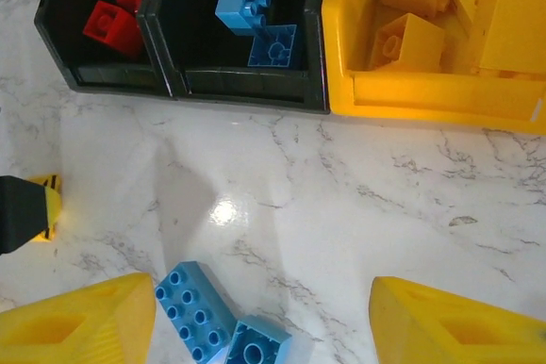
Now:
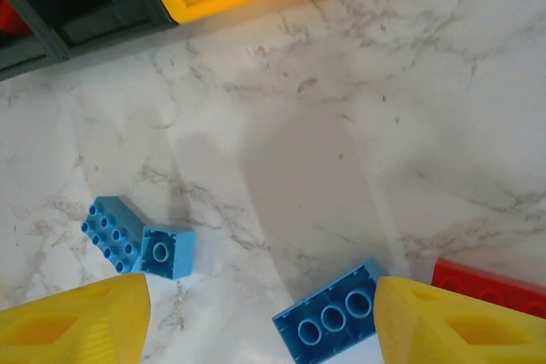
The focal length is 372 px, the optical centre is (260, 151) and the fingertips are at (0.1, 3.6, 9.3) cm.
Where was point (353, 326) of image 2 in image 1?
out of view
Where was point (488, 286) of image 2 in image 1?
out of view
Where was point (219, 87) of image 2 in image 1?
[351, 186]
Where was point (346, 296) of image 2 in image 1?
out of view
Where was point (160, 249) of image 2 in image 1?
[254, 351]
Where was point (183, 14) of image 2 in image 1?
[344, 108]
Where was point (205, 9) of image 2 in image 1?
[371, 112]
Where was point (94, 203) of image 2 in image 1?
[176, 269]
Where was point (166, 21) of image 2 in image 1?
[320, 107]
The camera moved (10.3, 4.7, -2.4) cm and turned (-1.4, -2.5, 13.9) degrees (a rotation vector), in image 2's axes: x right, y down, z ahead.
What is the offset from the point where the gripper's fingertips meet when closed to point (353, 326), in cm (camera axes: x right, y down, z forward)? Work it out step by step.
In image 1: out of view, so can't triangulate
Estimated depth: about 18.7 cm
Right of the camera = (x - centre x) * depth / focal length = (353 - 260) * 18.7 / 372 = 4.7 cm
Down from the camera = (y - centre y) * depth / focal length = (326 - 151) * 18.7 / 372 = 8.8 cm
Offset = (right, down, depth) - fingertips = (4.7, 8.8, 18.7) - (0.1, 3.6, 9.3) = (4.6, 5.2, 9.4) cm
Between the fingers? no
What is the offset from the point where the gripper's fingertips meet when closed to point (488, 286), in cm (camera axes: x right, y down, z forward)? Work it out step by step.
In image 1: out of view, so can't triangulate
Estimated depth: about 16.2 cm
Right of the camera: about 10.1 cm
Down from the camera: about 6.0 cm
Offset = (right, down, depth) - fingertips = (10.1, 6.0, 16.2) - (0.1, 3.6, 9.3) = (10.0, 2.4, 6.9) cm
Between the fingers? no
